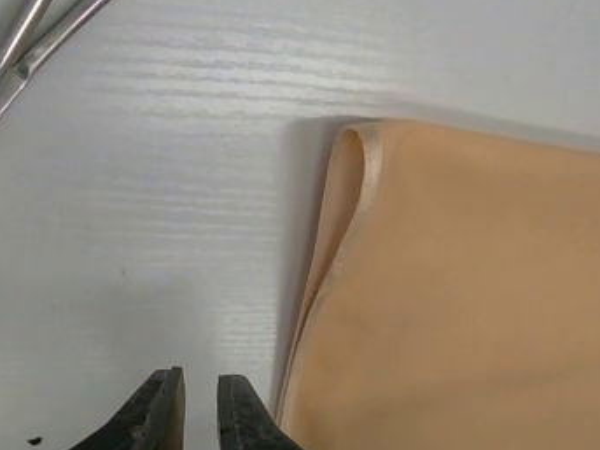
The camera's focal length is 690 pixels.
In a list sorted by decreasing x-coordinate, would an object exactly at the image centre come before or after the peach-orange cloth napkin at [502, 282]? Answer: After
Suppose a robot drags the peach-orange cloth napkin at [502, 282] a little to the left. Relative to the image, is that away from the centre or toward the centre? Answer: Toward the centre
